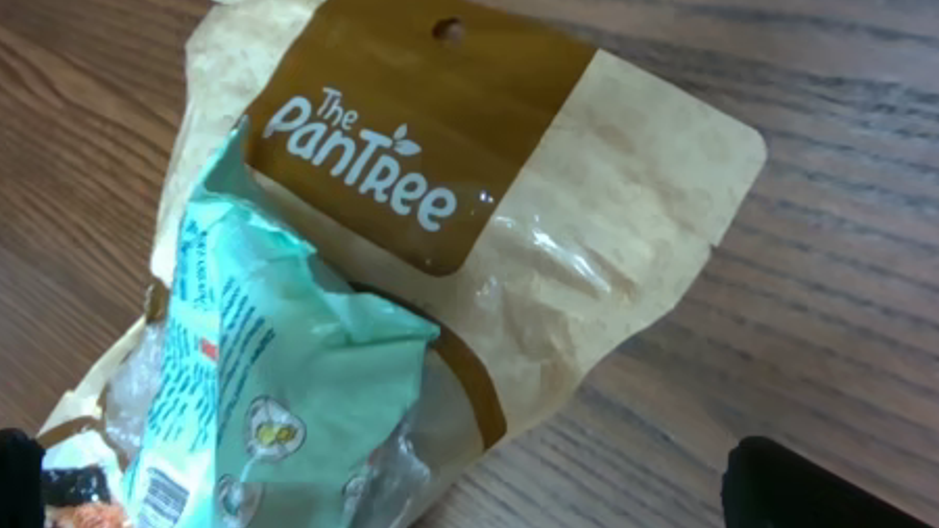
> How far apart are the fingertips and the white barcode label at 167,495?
approx. 0.103 m
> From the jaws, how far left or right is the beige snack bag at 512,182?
right: 0.024 m
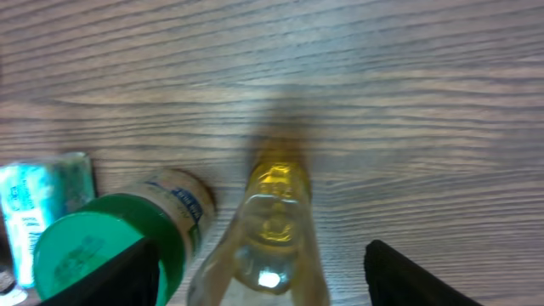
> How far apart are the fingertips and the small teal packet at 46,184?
approx. 0.152 m
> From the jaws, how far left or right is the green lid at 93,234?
left: 0.079 m
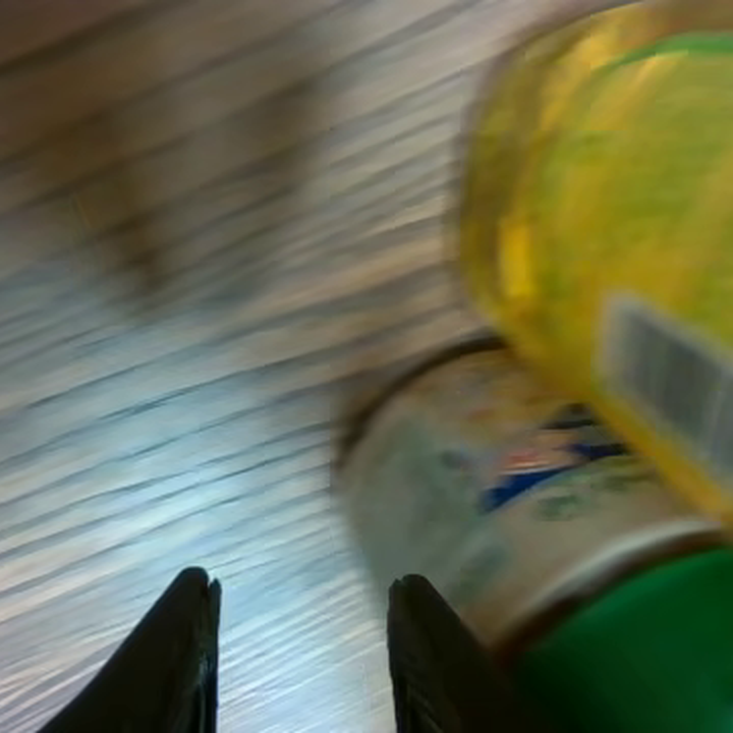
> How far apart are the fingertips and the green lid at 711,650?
approx. 0.049 m
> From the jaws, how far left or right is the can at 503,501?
right: 0.029 m
